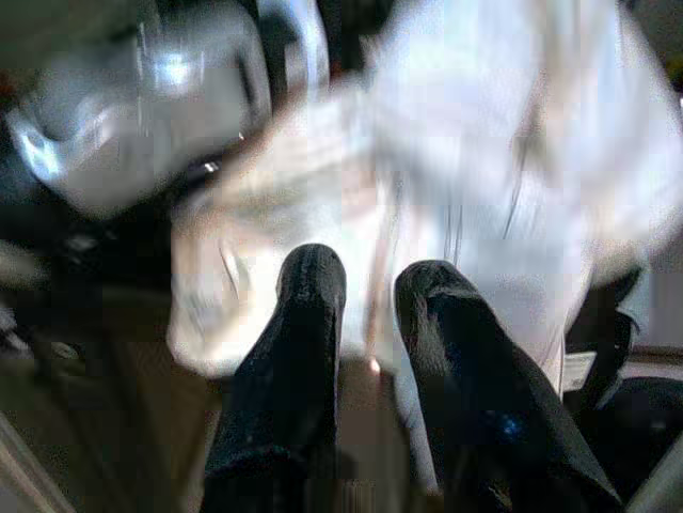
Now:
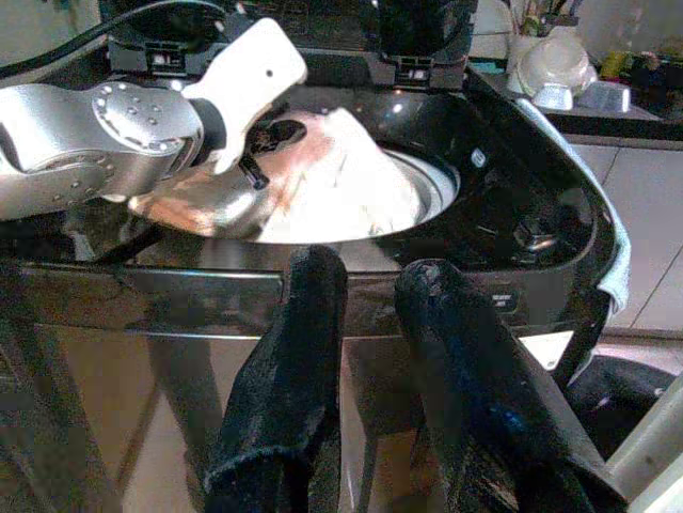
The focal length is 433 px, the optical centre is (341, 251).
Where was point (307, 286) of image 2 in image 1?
on the gripper
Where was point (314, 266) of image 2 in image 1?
on the gripper
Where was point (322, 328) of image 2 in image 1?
on the gripper
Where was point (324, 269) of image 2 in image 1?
on the gripper
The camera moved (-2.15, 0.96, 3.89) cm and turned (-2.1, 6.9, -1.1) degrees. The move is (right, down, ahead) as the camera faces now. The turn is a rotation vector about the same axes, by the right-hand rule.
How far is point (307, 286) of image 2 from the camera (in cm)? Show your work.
Same point in image 1: it moves with the camera, so can't triangulate
Depth ≈ 8.4 cm
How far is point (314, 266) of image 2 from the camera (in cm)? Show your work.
Same point in image 1: it moves with the camera, so can't triangulate
Depth ≈ 9.2 cm
